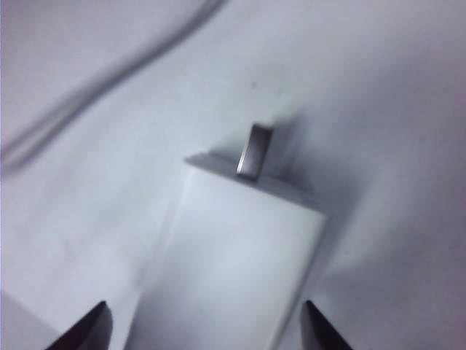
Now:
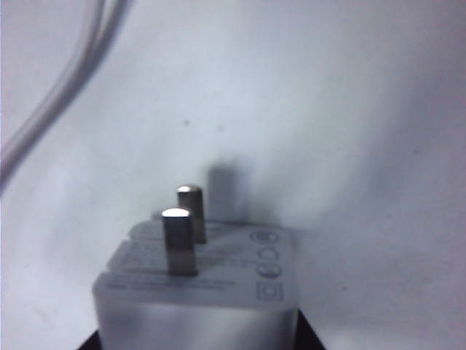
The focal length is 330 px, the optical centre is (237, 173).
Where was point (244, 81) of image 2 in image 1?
[303, 63]
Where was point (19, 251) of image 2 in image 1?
[66, 176]
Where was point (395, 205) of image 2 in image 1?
[398, 184]
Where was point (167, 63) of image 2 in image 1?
[250, 38]
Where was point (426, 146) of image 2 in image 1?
[427, 140]
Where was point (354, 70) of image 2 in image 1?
[383, 72]
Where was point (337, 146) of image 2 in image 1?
[362, 128]
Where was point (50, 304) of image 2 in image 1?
[74, 235]
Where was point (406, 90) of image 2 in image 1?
[417, 94]
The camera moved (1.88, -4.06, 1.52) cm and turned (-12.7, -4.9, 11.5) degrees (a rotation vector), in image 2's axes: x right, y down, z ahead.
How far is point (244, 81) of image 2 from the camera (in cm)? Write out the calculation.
In image 1: (303, 63)
Lens distortion: small
Without the rotation = (303, 63) rotated by (12.7, 4.9, -11.5) degrees = (308, -45)
Disparity in y = -45 − 81 = -126 px
Pixels from centre = -45 − 173 = -218 px
Depth = (focal length × move down − pixels from centre × move ahead) ÷ disparity = (330 × (-4.06) − (-218) × 1.52) ÷ (-126) = (-1339.8 − (-331.36)) ÷ (-126) = -1008.44 ÷ (-126) = 8.0 cm
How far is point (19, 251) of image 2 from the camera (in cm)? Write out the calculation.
In image 1: (66, 176)
Lens distortion: small
Without the rotation = (66, 176) rotated by (12.7, 4.9, -11.5) degrees = (95, 134)
Disparity in y = 134 − 251 = -117 px
Pixels from centre = 134 − 173 = -39 px
Depth = (focal length × move down − pixels from centre × move ahead) ÷ disparity = (330 × (-4.06) − (-39) × 1.52) ÷ (-117) = (-1339.8 − (-59.28)) ÷ (-117) = -1280.52 ÷ (-117) = 10.9 cm
